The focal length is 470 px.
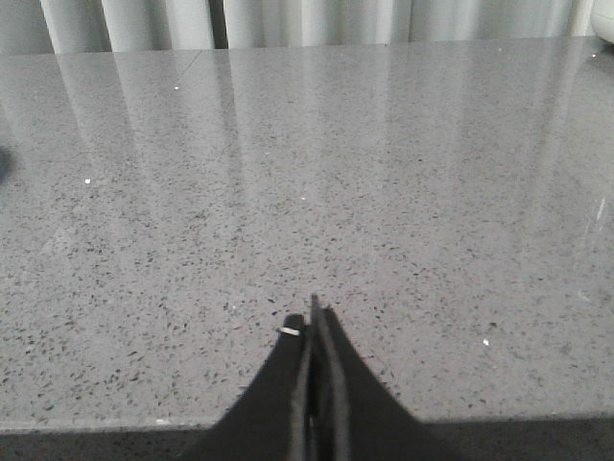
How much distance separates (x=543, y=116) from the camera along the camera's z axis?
1.382ft

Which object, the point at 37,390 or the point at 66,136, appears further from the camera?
the point at 66,136

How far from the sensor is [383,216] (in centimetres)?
28.5

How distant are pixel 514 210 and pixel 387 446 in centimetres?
25.4

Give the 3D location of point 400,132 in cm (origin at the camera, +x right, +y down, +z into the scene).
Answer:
(8.2, -7.4, 40.2)

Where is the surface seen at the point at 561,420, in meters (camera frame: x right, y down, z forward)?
(0.091, 0.071, 0.168)

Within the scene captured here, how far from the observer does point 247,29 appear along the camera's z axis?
0.71m

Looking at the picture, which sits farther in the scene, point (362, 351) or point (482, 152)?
point (482, 152)

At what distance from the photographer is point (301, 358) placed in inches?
3.53

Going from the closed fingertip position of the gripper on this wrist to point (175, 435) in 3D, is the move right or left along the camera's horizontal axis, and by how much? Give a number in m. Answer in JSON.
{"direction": "left", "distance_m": 0.049}

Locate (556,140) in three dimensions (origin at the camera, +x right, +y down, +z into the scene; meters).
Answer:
(0.199, -0.062, 0.376)

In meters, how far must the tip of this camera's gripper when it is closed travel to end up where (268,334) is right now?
0.09

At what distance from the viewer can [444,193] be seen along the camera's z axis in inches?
12.10

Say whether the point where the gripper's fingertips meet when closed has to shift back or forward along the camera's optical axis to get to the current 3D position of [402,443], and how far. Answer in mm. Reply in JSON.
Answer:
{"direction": "back", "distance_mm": 53}

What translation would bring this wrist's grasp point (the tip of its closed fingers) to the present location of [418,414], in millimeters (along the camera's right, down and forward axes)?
(38, 38, 53)

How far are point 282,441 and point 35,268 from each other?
0.23 meters

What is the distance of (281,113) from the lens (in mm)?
453

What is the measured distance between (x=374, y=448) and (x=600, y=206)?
0.28 meters

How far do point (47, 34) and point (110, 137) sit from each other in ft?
1.43

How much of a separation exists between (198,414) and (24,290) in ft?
0.40

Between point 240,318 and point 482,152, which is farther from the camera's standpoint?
point 482,152

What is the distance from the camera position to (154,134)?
1.354 ft

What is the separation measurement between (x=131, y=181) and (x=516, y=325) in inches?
10.21

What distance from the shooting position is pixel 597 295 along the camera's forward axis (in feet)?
0.72

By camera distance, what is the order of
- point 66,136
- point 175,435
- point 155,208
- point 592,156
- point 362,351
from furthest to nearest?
point 66,136
point 592,156
point 155,208
point 362,351
point 175,435

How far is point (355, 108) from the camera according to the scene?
46.0cm

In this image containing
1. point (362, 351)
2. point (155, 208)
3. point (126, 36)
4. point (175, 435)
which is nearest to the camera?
point (175, 435)
